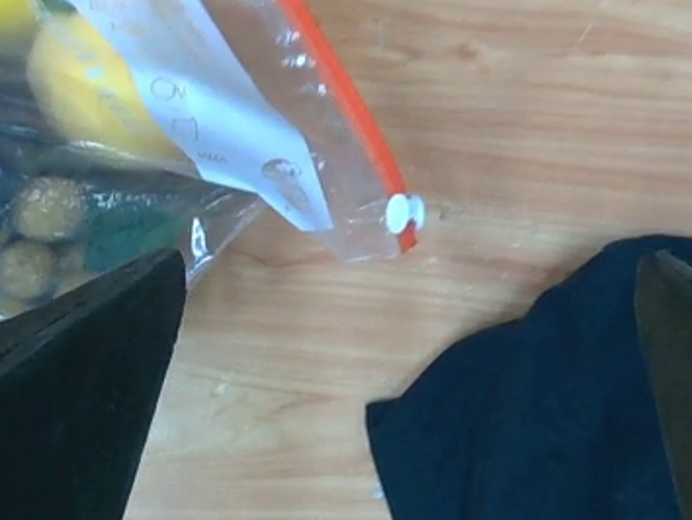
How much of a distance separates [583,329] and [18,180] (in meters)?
0.234

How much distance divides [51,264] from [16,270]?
0.45 inches

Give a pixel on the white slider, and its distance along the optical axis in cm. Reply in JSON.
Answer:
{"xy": [401, 216], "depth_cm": 30.5}

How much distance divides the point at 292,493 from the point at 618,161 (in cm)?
23.0

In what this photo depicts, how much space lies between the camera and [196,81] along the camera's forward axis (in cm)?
29.2

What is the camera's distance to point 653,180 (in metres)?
0.384

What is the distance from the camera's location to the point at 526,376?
330mm

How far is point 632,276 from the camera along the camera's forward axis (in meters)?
0.341

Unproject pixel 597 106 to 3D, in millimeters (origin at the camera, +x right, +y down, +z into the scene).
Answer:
(134, -81, 388)

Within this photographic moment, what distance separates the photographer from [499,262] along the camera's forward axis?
38.0 centimetres

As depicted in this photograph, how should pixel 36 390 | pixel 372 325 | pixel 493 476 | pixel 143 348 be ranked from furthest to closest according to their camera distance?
pixel 372 325
pixel 493 476
pixel 143 348
pixel 36 390

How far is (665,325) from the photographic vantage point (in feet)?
0.422

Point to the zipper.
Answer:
(292, 0)

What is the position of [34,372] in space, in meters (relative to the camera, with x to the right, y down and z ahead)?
(-0.039, 0.014, 0.103)

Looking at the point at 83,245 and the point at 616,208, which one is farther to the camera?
the point at 616,208

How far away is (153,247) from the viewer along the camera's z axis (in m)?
0.305

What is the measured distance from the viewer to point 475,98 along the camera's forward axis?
388 millimetres

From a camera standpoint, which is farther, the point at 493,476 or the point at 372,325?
the point at 372,325

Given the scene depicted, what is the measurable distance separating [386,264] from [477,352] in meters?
0.062
